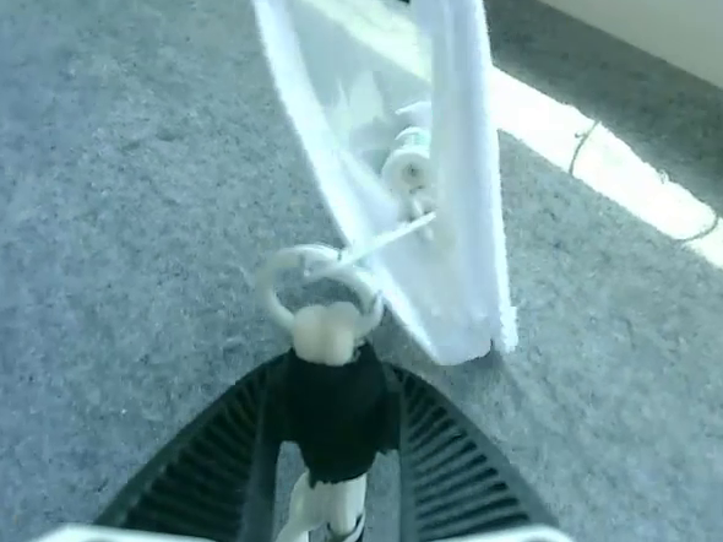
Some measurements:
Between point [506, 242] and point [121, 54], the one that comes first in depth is point [506, 242].
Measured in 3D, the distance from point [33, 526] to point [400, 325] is 18 centimetres.
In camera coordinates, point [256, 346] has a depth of 27 centimetres.
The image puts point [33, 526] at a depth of 22 centimetres.
